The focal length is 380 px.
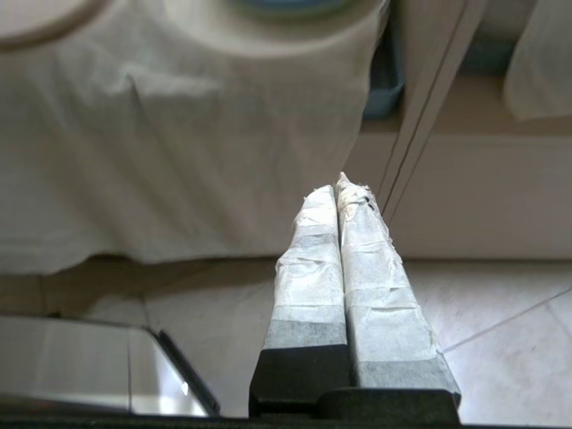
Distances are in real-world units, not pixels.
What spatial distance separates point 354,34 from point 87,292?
69.5 centimetres

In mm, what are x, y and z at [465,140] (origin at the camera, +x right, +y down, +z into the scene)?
(193, -80, 405)

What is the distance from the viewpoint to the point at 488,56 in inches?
15.80

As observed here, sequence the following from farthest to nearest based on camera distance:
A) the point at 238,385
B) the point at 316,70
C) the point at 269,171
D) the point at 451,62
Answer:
the point at 238,385 > the point at 269,171 > the point at 316,70 > the point at 451,62

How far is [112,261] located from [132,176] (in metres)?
0.406

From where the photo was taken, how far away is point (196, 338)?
722mm

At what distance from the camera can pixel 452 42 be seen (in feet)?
0.978

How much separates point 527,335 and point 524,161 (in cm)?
42.0

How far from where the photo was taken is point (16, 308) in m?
0.776

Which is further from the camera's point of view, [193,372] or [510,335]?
[510,335]

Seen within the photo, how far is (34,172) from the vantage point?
43.9 cm

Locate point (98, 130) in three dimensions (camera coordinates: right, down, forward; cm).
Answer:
(-19.5, -8.8, 41.1)

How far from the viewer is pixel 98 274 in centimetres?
78.7

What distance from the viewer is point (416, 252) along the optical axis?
27.24 inches

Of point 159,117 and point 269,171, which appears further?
point 269,171

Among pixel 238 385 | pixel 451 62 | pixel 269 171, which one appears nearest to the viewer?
pixel 451 62

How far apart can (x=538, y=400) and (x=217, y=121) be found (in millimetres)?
701

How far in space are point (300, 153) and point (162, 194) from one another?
0.180 metres

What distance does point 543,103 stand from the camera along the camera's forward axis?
1.314 ft

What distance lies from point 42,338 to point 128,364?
11.6 centimetres

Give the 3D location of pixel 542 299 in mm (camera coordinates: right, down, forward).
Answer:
(496, 164, 714)

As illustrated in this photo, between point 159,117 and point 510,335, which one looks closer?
point 159,117

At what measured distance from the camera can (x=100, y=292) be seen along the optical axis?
2.533 feet
